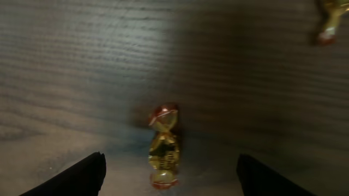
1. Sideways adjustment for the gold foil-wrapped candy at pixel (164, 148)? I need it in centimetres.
left: 0.6
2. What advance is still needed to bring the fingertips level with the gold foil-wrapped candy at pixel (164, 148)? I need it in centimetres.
1.2
